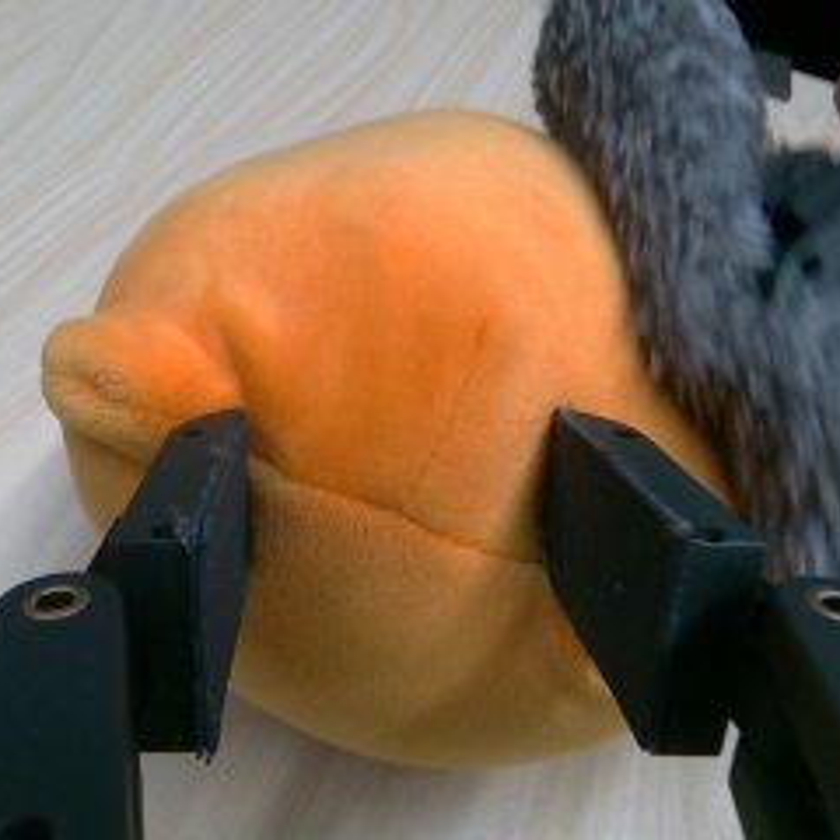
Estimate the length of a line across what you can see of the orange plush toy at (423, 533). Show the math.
Actual size ~ 9.8 cm
Opposite edges: (248, 163), (530, 758)
Size in the image = sqrt((530 - 248)**2 + (758 - 163)**2) = 658 px
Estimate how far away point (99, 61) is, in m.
0.311
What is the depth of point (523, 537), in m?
0.098
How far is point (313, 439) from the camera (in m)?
0.099
